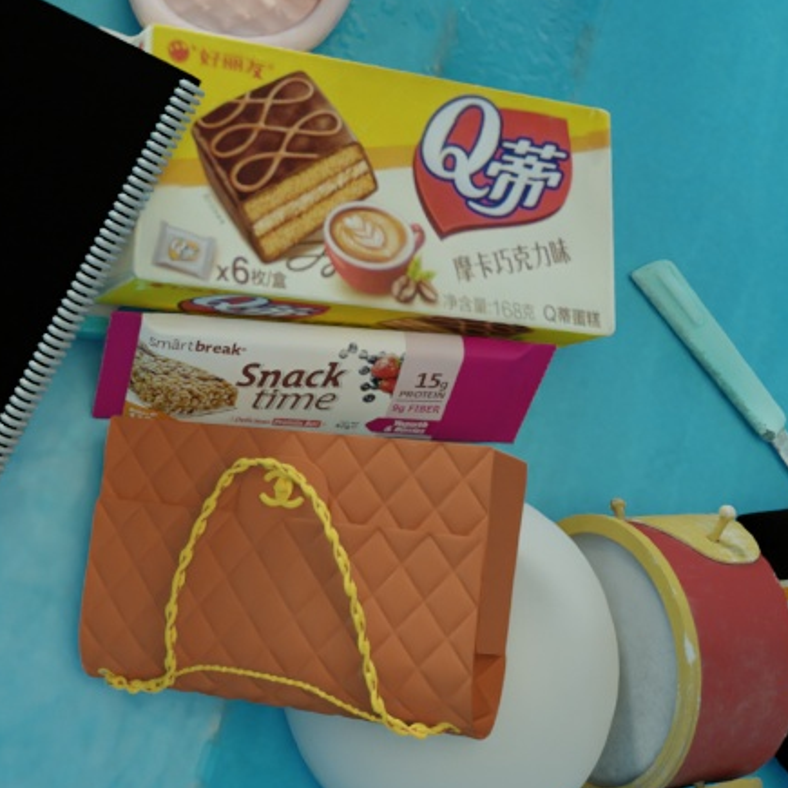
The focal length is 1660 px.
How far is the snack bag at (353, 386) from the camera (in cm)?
73.1
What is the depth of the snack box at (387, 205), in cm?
73.2
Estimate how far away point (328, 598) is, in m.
0.633
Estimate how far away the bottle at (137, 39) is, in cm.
73.6
